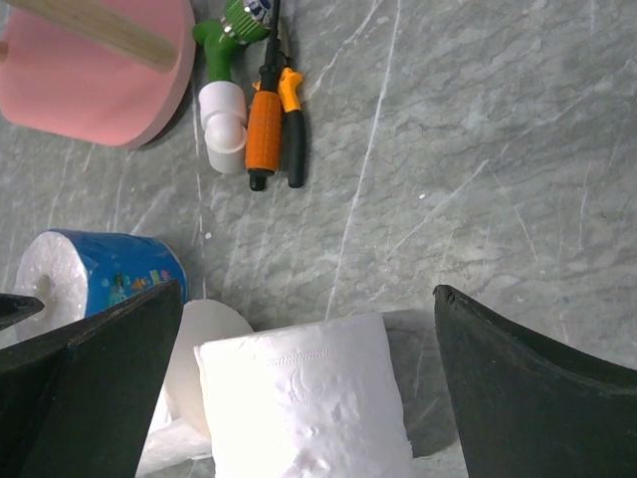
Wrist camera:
[INFO] fingertip-to-white roll @ (300,390) distance: 8.7 centimeters.
